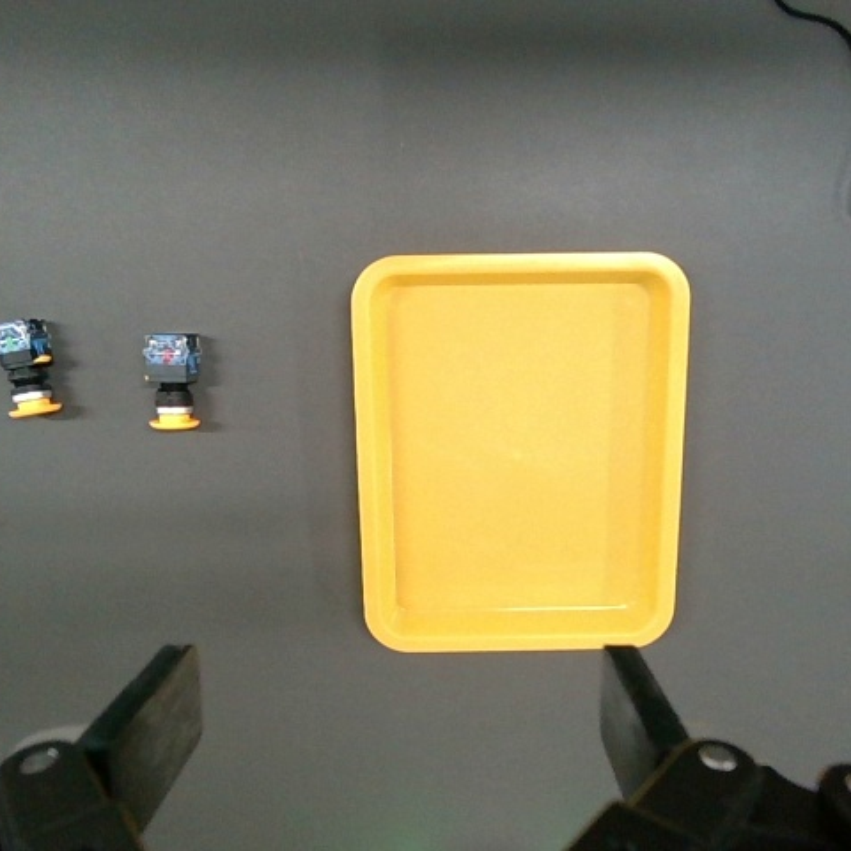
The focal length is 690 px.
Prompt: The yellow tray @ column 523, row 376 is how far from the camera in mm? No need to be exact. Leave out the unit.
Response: 577

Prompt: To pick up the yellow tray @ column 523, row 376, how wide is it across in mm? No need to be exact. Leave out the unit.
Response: 265

